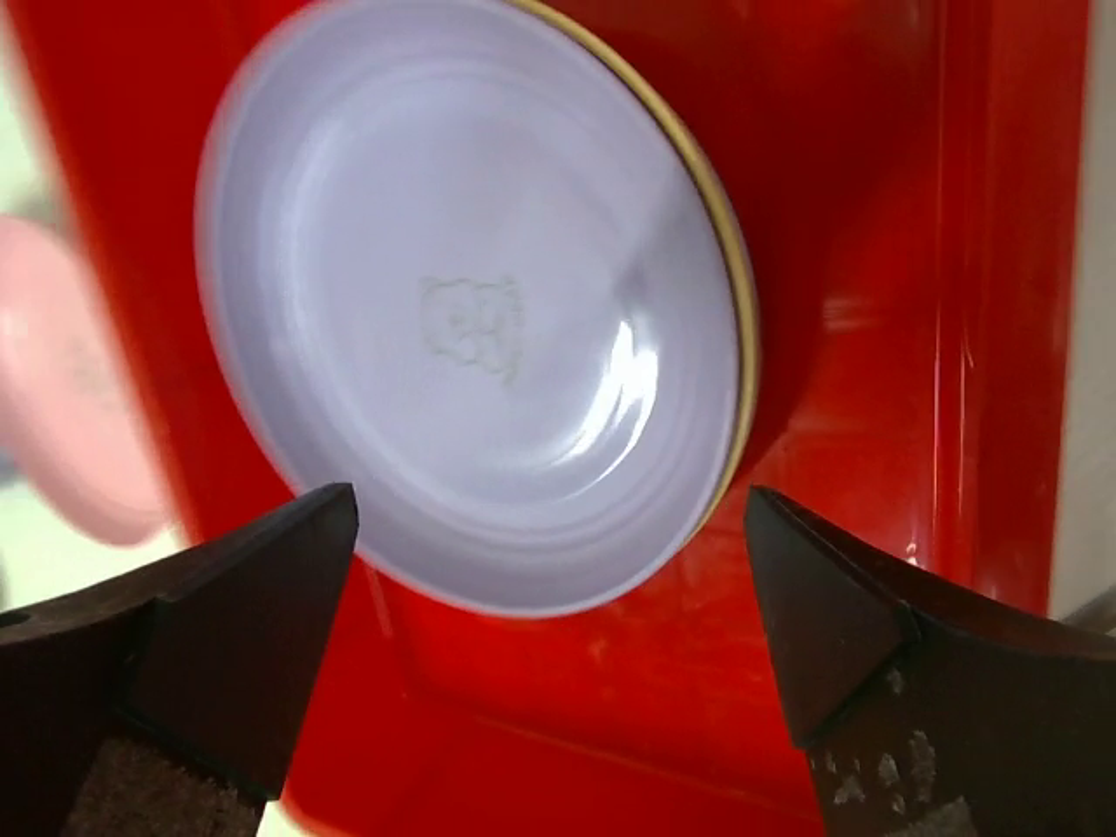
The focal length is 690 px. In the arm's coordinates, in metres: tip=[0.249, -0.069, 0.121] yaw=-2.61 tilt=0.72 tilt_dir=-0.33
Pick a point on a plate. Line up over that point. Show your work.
Plate: pixel (478, 295)
Where the gripper would land: (675, 405)
Offset right in the image ~ -0.072 m
Offset up in the image ~ 0.028 m
Image right, in the arm's axes = (cos(yaw), sin(yaw)) = (cos(-2.61), sin(-2.61)) = (-0.862, -0.507)
Image up, in the arm's axes = (-sin(yaw), cos(yaw)) = (0.507, -0.862)
Move = offset right * image right + offset up * image up = -0.072 * (-0.862, -0.507) + 0.028 * (0.507, -0.862) = (0.076, 0.012) m
Goal = tip + move = (0.249, -0.069) + (0.076, 0.012) = (0.325, -0.057) m
Distance to move = sqrt(0.076**2 + 0.012**2) = 0.077 m
Lined up to begin with (within 0.02 m)? 0.077 >= 0.02, so no
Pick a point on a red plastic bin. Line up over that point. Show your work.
Red plastic bin: pixel (893, 140)
Where the gripper would land: (675, 405)
Offset right in the image ~ 0.047 m
Offset up in the image ~ 0.077 m
Image right, in the arm's axes = (cos(yaw), sin(yaw)) = (cos(-2.61), sin(-2.61)) = (-0.862, -0.507)
Image up, in the arm's axes = (-sin(yaw), cos(yaw)) = (0.507, -0.862)
Move = offset right * image right + offset up * image up = 0.047 * (-0.862, -0.507) + 0.077 * (0.507, -0.862) = (-0.001, -0.090) m
Goal = tip + move = (0.249, -0.069) + (-0.001, -0.090) = (0.248, -0.159) m
Distance to move = sqrt((-0.001)**2 + (-0.090)**2) = 0.090 m
Lined up to begin with (within 0.02 m)? 0.090 >= 0.02, so no
